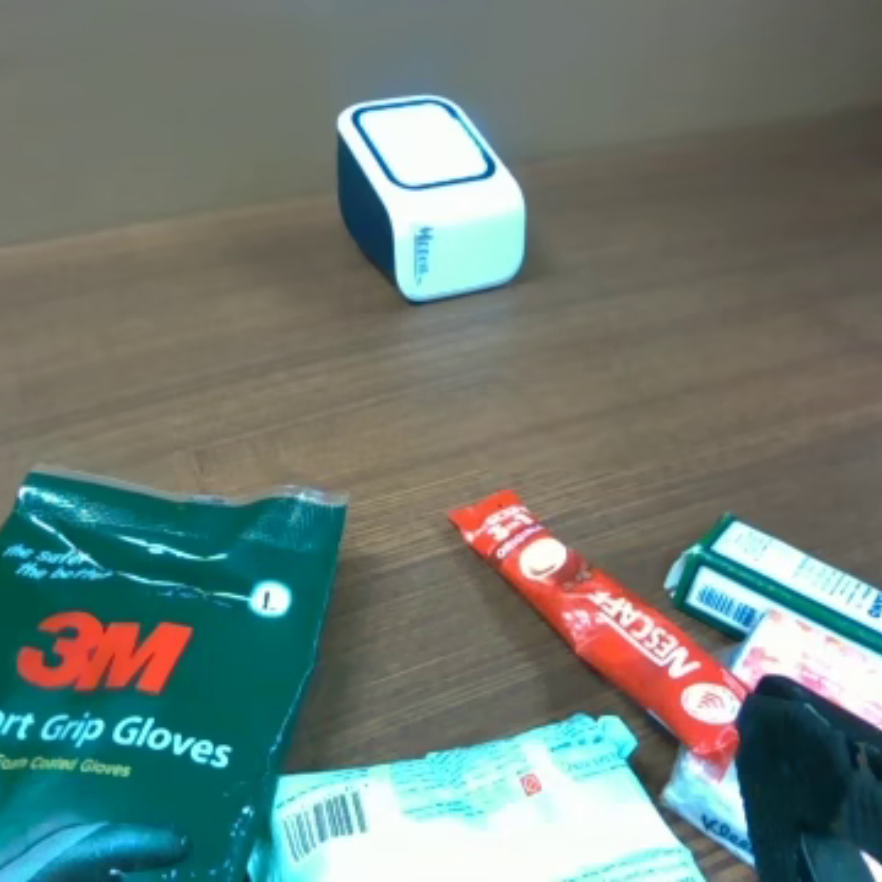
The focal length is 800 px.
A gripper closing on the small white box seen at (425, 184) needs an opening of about 4.4 inches.
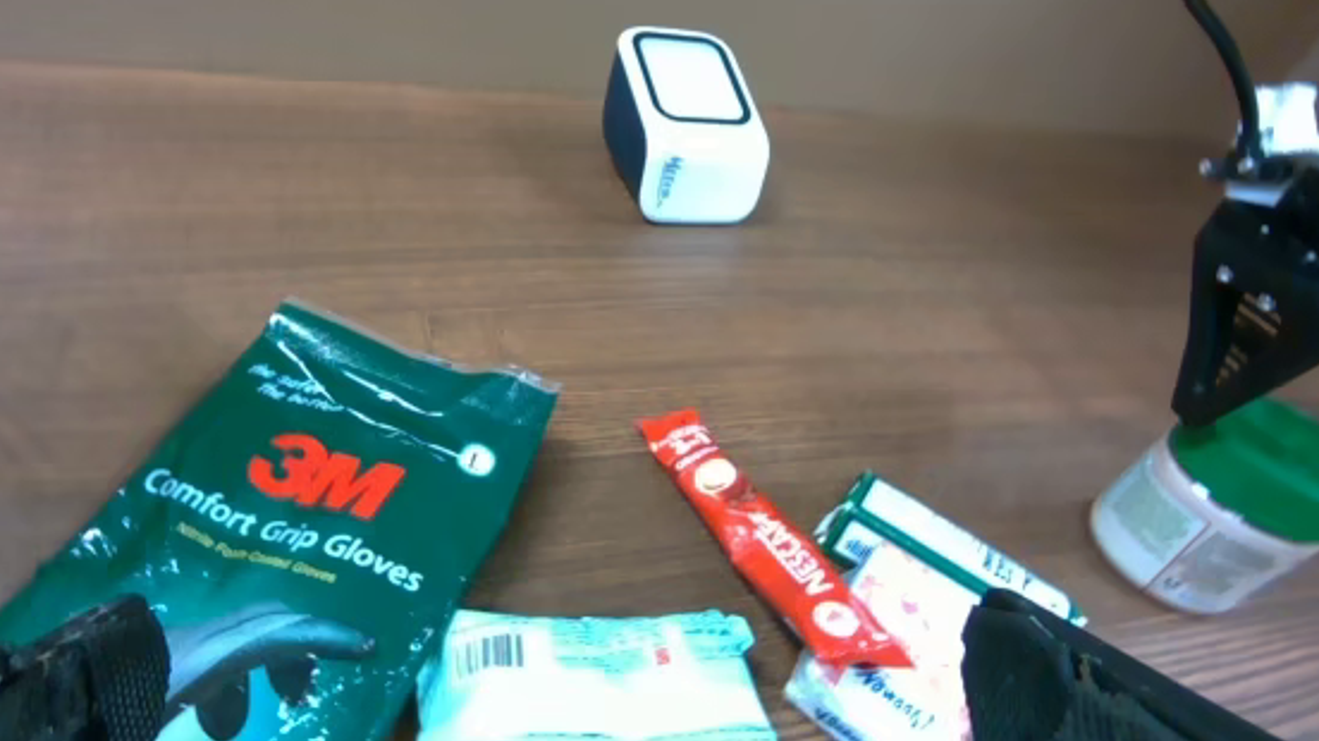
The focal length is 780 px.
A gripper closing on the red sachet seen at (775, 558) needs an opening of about 1.1 inches.
